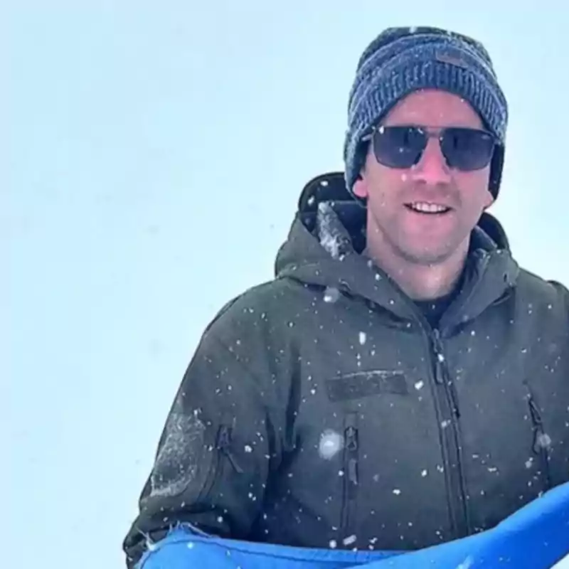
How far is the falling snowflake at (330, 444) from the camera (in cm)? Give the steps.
Endpoints: (329, 429), (329, 459)
True size ≈ 3.0 cm
Apparent size = 459 - 429 = 30 px
Focal length ≈ 2680 px
Distance from the camera = focal length * true size / apparent size = 2680 * 3.0 / 30 = 268.0 cm
